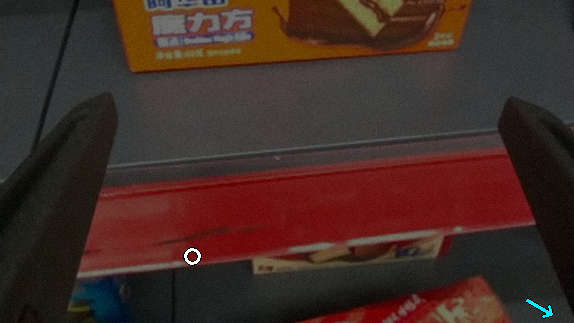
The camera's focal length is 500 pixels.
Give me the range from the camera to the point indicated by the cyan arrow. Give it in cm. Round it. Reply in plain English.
The point indicated by the cyan arrow sits about 63 centimetres away.

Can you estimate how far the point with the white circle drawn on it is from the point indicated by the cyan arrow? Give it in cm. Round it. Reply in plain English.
My estimate is 56 centimetres.

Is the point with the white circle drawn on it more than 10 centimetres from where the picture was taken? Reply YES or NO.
YES

